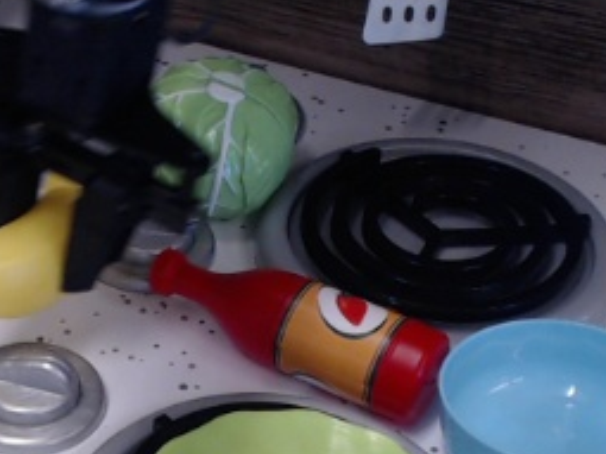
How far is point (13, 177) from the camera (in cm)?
49.1
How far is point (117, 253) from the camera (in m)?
0.500
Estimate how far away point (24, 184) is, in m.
0.504
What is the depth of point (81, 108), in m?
0.443
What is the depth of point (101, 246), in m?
0.470
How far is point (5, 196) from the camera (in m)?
0.493
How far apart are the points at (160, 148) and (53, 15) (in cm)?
5.2
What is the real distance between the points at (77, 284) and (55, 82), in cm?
7.4
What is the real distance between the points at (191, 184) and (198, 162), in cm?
1.0
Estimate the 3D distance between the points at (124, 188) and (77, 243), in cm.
3.0
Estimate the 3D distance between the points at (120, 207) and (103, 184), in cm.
0.9
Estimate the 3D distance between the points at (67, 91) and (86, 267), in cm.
6.3
